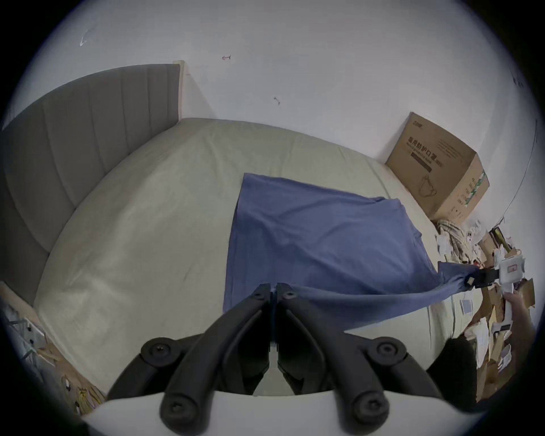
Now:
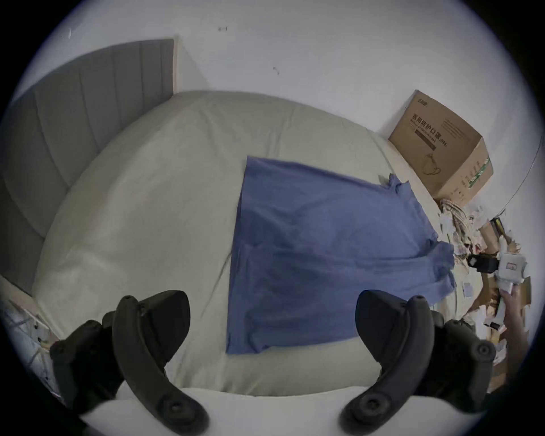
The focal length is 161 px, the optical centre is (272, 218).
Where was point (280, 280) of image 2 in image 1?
hidden
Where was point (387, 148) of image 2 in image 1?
[384, 174]
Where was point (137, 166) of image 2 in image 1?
[144, 195]
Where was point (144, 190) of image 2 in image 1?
[151, 221]
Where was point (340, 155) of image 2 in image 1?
[338, 186]
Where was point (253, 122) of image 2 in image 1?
[255, 155]
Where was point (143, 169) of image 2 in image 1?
[150, 199]
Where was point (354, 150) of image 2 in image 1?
[352, 180]
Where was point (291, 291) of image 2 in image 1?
hidden
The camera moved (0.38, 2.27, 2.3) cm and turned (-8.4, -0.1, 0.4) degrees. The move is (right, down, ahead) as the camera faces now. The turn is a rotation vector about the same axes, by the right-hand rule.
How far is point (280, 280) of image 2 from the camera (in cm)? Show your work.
Same point in image 1: hidden, so can't triangulate
Depth by eye: about 21.8 cm
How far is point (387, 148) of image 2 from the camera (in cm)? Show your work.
Same point in image 1: (384, 174)
Lens distortion: too large to triangulate
Depth by eye: about 74.6 cm
